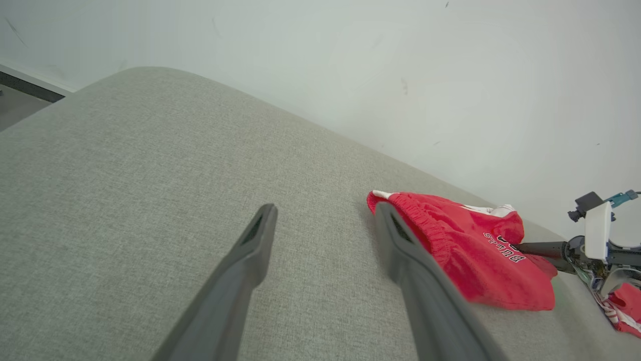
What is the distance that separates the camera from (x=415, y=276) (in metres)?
0.072

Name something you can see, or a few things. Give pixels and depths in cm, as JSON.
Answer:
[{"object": "waistband", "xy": [425, 225], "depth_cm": 22.8}]

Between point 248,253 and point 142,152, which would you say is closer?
point 248,253

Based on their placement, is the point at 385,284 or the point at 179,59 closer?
the point at 385,284

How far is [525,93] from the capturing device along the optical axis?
54.6 cm

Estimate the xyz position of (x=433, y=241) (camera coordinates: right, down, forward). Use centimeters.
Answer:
(10.1, 4.6, 21.8)

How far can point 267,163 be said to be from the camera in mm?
280

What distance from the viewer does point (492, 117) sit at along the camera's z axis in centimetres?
58.5

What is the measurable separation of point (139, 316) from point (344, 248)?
164 mm

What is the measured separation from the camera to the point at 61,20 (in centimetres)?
50.7

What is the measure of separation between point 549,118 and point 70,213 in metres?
0.869

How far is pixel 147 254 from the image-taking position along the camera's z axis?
17.0 centimetres

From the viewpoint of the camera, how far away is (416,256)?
0.248 ft

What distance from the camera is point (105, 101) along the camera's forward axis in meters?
0.267

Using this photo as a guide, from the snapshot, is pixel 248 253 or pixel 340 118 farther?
pixel 340 118

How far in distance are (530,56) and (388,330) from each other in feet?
2.082

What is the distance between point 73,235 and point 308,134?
0.288 metres

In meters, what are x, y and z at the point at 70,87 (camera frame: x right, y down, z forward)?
(-0.670, -0.275, 0.614)
